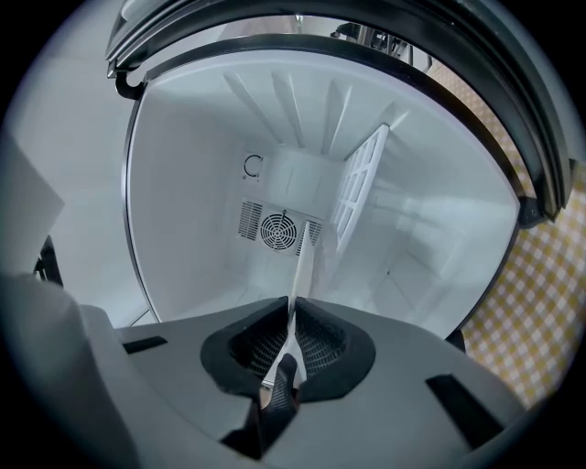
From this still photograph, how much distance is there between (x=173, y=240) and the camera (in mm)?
180

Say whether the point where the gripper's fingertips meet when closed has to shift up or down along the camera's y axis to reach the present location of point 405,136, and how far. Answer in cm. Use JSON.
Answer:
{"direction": "up", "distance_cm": 13.0}

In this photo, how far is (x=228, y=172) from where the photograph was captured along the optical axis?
10.16 inches

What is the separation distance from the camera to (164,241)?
0.163 m

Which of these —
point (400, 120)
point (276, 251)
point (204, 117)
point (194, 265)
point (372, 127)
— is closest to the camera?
point (400, 120)

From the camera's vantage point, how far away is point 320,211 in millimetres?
274

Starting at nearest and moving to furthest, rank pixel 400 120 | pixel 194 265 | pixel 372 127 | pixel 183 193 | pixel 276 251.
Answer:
1. pixel 400 120
2. pixel 372 127
3. pixel 183 193
4. pixel 194 265
5. pixel 276 251

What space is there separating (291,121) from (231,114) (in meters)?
0.077

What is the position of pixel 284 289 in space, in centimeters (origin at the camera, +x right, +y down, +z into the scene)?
(-2.3, 15.6, 34.6)

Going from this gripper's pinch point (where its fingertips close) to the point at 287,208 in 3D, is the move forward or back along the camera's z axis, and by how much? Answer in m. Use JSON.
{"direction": "forward", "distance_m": 0.176}

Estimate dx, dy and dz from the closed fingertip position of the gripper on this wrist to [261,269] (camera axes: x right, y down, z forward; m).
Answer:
(-0.074, 0.047, 0.233)

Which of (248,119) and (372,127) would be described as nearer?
(372,127)

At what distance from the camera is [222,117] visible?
0.469 ft

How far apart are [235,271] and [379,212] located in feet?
1.245

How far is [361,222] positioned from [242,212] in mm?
260

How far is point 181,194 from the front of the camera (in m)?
0.171

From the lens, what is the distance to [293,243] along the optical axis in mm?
301

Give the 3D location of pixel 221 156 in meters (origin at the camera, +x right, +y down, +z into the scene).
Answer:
(-0.131, -0.135, 0.218)

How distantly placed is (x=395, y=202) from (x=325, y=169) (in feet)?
0.517

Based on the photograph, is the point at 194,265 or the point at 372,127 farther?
the point at 194,265

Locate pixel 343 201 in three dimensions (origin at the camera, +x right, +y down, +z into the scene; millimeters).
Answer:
(58, -33, 153)

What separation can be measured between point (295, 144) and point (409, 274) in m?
0.301

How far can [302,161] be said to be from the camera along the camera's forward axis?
24.9cm

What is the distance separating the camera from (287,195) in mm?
275

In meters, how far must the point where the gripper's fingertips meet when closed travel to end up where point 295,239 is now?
0.195

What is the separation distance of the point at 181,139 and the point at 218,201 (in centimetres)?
14.3

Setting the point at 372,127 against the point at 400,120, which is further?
the point at 372,127
